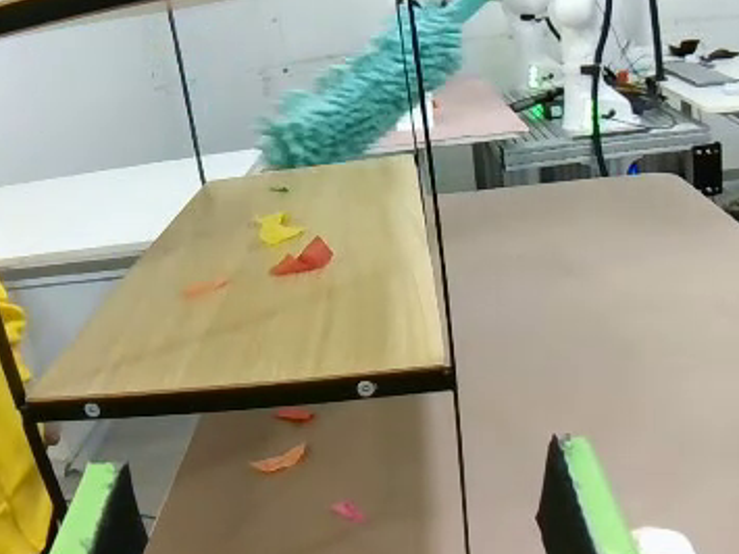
Q: please estimate depth for the spot at pixel (234, 186)
(Unit: cm) Answer in JSON.
A: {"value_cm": 65.8}
Q: At what distance from the camera does the shelf at (240, 315) appear? (Unit: cm) Answer in JSON.
A: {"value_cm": 39.4}
Q: Please tell me whether the spot at pixel (121, 396) or the spot at pixel (631, 517) is farther from the camera. Answer in JSON.
A: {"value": "spot at pixel (631, 517)"}
Q: Along the viewing direction, how far away is the spot at pixel (192, 288)? (Unit: cm) Answer in JSON.
A: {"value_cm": 43.8}
Q: For the spot at pixel (242, 1) and the spot at pixel (694, 492), which is farther from the camera? Answer in JSON.
A: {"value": "spot at pixel (242, 1)"}
Q: Guess how far the spot at pixel (606, 527) is from the lens. (Unit: cm) Answer in JSON.
A: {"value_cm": 11.2}
Q: What's the distance between the shelf at (240, 315) and the spot at pixel (606, 527)? (Unit: cm) Answer in JSON.
A: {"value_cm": 30.2}
